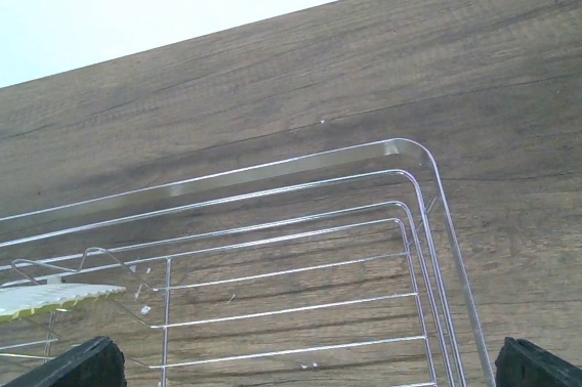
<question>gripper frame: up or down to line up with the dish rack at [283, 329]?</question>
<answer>Down.</answer>
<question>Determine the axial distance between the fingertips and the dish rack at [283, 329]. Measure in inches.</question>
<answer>7.1 in.</answer>
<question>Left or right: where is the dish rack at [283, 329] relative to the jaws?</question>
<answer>Left.</answer>
